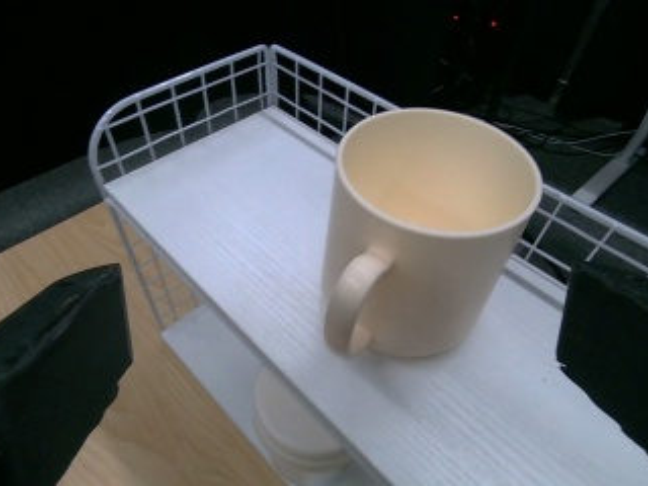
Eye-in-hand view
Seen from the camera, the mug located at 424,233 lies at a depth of 15.2 cm.
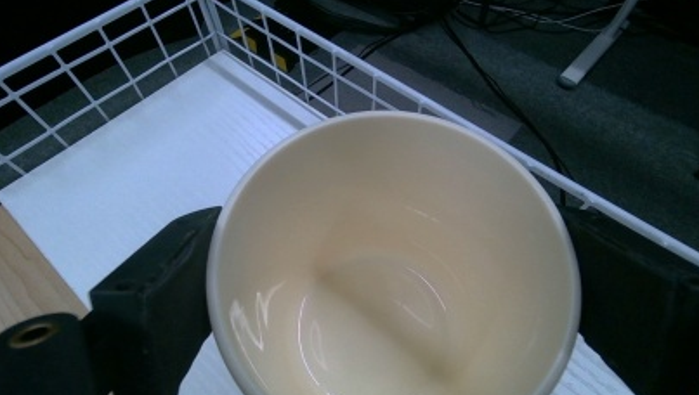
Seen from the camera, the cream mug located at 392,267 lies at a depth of 12.6 cm.
